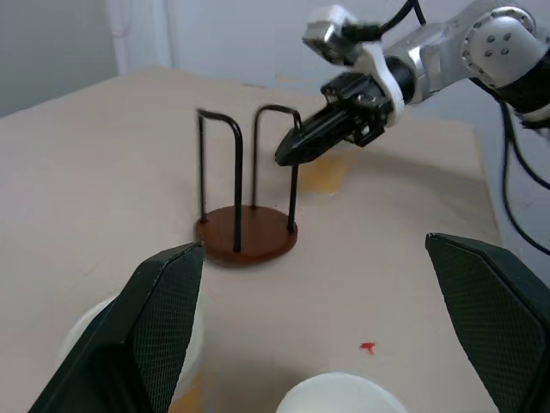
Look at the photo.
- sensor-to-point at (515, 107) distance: 33.8 centimeters
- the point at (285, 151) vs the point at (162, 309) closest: the point at (162, 309)
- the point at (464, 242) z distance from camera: 8.8 centimeters
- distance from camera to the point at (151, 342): 6.6 centimeters
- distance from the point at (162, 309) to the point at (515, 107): 39.6 centimeters
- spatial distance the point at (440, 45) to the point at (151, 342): 35.9 centimeters
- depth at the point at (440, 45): 31.7 centimeters
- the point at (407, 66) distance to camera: 32.7 centimeters
